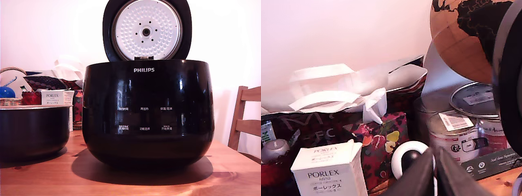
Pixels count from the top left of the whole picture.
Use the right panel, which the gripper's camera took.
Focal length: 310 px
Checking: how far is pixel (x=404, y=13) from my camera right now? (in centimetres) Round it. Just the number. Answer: 61
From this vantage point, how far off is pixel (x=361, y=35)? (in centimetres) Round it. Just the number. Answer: 62
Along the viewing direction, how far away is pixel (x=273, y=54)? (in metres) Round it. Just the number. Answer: 0.62
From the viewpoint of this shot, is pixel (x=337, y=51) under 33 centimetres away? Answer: no
